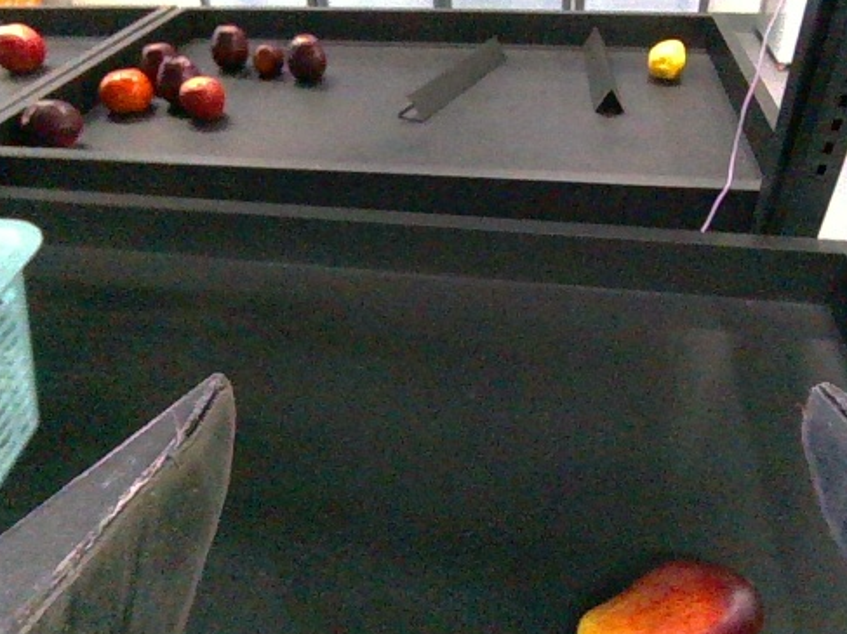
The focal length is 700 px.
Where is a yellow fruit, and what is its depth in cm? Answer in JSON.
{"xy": [668, 59], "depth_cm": 129.8}
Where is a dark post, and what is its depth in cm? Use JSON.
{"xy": [835, 18], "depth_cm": 63.4}
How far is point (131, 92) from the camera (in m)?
1.22
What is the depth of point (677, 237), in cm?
76.7
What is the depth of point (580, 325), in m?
0.75
